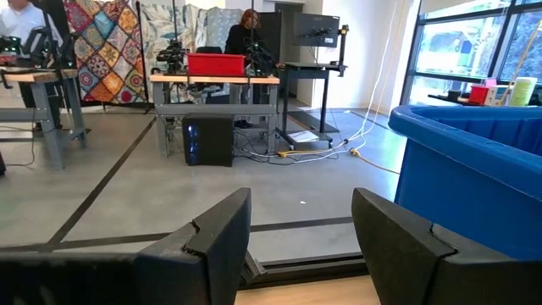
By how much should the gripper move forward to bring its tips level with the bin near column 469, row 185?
61 mm
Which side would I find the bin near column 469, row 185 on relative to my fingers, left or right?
right
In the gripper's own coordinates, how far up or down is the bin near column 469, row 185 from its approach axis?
down by 23 mm
